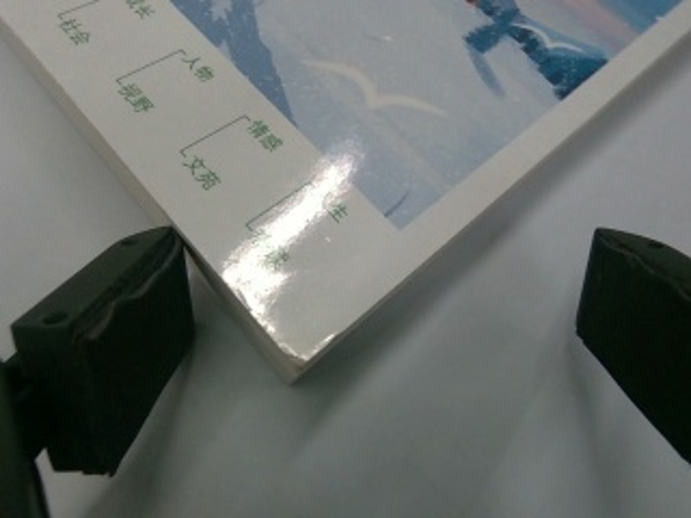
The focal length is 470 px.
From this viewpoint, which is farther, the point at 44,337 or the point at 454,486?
the point at 454,486

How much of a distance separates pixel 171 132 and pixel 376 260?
0.174ft

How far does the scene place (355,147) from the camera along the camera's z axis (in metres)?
0.108

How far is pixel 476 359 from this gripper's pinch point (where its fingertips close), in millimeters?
32

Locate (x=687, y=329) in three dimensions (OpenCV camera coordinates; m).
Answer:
(0.053, 0.011, 0.070)

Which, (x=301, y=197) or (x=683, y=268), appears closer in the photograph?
(x=683, y=268)

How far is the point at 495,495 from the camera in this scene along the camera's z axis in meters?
0.107

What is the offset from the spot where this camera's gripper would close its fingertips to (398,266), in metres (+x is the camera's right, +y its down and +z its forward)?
(-0.001, 0.000, -0.015)

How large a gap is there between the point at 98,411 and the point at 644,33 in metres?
0.187

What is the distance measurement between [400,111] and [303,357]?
6.7 centimetres

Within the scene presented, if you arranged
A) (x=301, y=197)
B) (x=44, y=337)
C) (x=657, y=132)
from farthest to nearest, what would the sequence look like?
1. (x=657, y=132)
2. (x=301, y=197)
3. (x=44, y=337)

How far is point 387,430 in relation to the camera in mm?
110

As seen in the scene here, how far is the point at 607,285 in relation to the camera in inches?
3.54

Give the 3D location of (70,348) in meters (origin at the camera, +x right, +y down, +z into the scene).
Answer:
(-0.037, 0.012, 0.063)

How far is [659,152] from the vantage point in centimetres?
14.8

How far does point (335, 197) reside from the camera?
0.332 feet

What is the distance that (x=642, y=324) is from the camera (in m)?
0.081

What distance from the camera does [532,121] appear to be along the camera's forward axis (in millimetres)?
124

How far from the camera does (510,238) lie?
0.433 ft

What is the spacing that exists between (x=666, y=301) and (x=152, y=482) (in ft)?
0.352

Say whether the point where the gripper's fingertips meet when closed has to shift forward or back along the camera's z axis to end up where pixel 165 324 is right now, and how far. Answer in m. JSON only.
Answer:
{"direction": "back", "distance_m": 0.025}

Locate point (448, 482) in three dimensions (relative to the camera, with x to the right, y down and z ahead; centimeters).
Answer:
(2.4, 5.2, 10.7)

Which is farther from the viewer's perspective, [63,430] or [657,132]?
[657,132]

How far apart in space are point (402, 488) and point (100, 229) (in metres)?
0.099

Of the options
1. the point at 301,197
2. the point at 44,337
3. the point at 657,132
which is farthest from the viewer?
the point at 657,132

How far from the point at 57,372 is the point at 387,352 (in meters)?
0.073

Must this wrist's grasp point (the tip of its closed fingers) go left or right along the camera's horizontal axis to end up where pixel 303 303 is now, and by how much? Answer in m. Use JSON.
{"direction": "left", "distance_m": 0.020}
